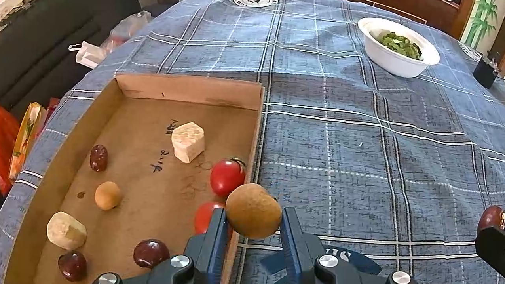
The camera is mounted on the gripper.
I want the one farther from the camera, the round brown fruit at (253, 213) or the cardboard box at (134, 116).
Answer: I think the cardboard box.
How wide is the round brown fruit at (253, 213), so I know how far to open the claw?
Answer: I'd say 1.1 in.
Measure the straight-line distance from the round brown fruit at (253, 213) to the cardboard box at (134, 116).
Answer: Approximately 9.4 in.
